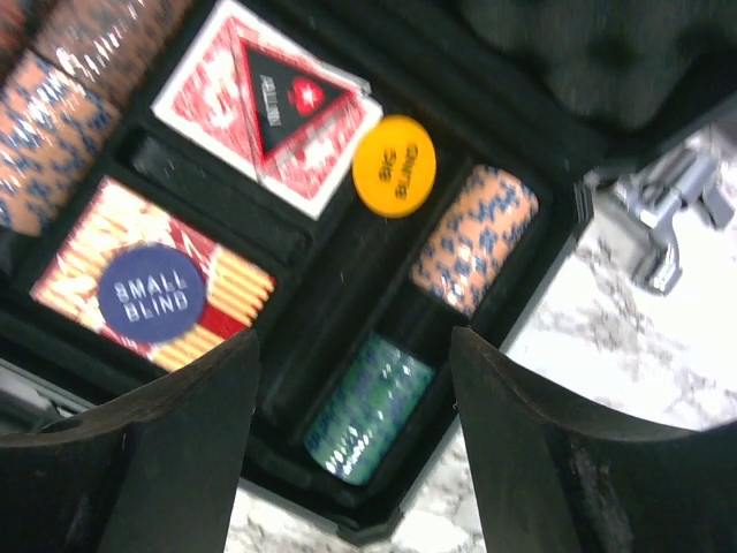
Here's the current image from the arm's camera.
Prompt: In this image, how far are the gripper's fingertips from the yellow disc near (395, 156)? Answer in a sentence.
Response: The yellow disc near (395, 156) is 11.7cm away.

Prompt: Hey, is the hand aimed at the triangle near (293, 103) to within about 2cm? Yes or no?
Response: No

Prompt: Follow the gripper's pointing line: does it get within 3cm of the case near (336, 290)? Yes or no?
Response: No

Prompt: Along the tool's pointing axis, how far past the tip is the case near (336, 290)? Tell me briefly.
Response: 7.5cm more.

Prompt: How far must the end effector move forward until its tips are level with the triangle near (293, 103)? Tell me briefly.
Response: Close to 11.9cm.

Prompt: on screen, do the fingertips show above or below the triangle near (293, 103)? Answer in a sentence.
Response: In the photo, the fingertips are below the triangle near (293, 103).

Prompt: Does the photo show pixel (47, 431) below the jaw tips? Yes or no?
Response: Yes.

